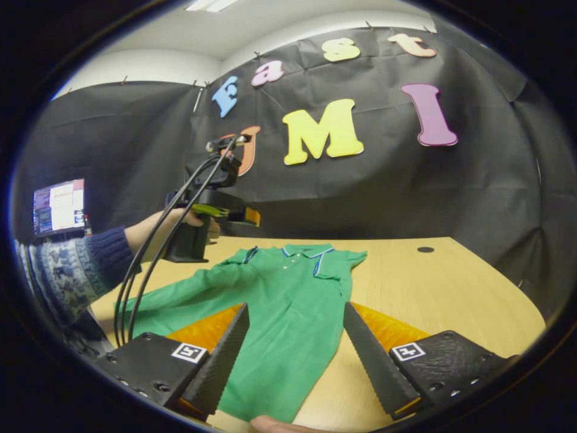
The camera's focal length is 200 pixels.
Q1. How much distance separates the camera from the point at [396, 318] (metres)? Tell me briefly.
A1. 0.22 m from the camera.

Q2. How much distance separates the camera from the point at [232, 251] (metres)? Tell me briefly.
A2. 0.68 m from the camera.

Q3. How much distance separates the camera from the point at [345, 95] (metres)? Tell me briefly.
A3. 0.63 m from the camera.

Q4. How much distance separates the camera from the point at [297, 160] (metres)? Tell me briefly.
A4. 0.78 m from the camera.

Q5. How much distance separates the camera from the point at [309, 301] (metres)? Tell me briefly.
A5. 0.31 m from the camera.

